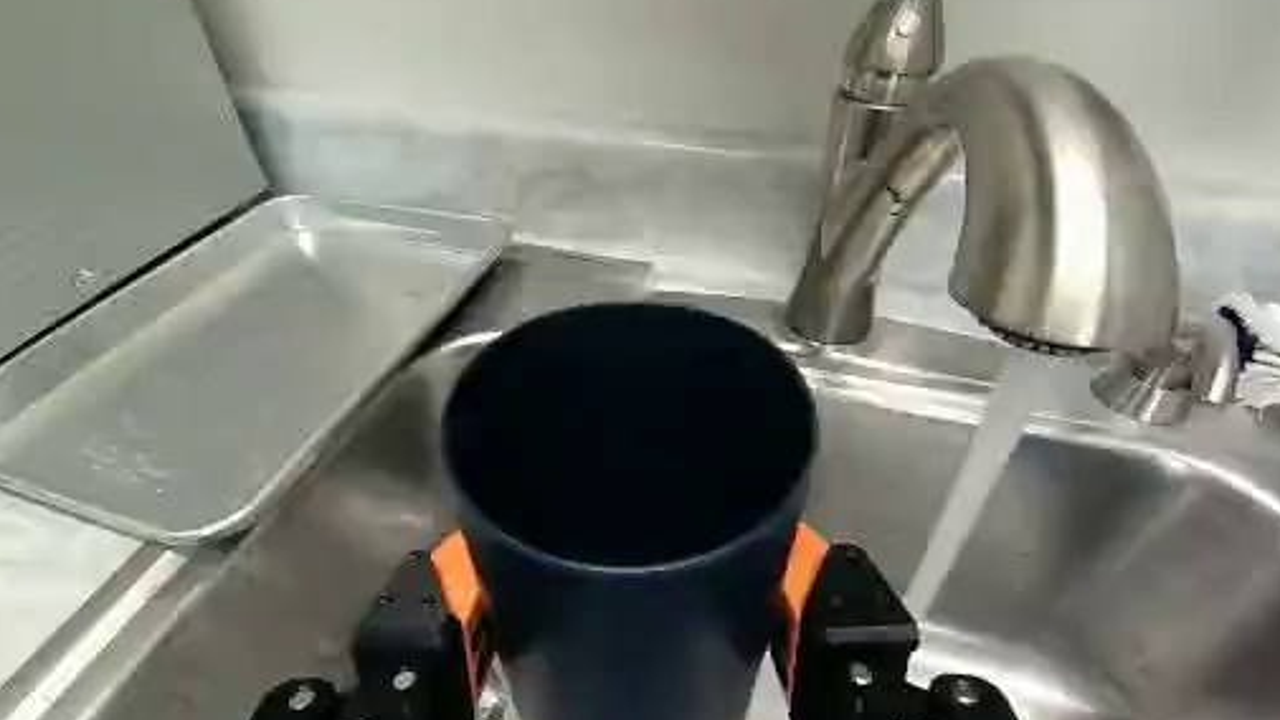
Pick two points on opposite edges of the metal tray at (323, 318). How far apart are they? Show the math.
Physical size ≈ 33.0 cm
Opposite edges: (39, 498), (480, 219)
Size in the image = √((480 − 39)² + (498 − 219)²) = 522 px
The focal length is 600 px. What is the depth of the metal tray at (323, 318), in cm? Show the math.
Distance = focal length × physical size / size in the image = 600 × 33.0 / 522 = 37.9 cm
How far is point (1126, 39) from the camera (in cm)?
34.5
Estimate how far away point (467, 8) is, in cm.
44.0
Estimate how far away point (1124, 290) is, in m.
0.144
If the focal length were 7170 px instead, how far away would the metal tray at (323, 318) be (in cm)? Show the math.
Distance = focal length × physical size / size in the image = 7170 × 33.0 / 522 = 453.3 cm
